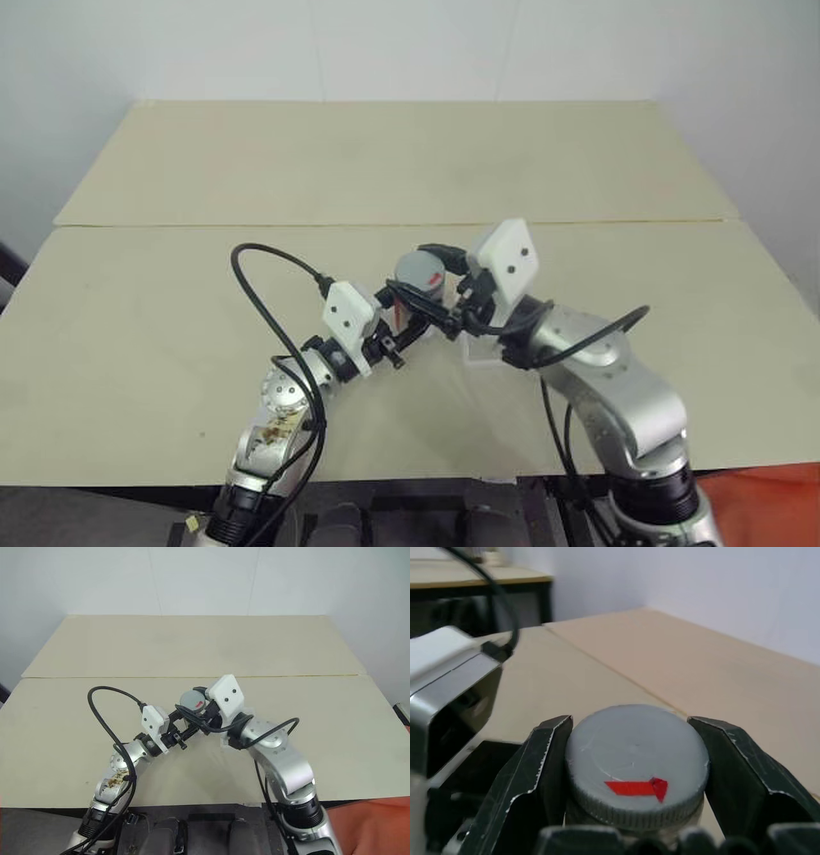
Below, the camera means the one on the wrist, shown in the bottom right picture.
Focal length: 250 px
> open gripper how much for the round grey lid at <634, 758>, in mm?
43 mm
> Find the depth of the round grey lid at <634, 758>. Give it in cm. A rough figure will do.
Close to 8 cm.
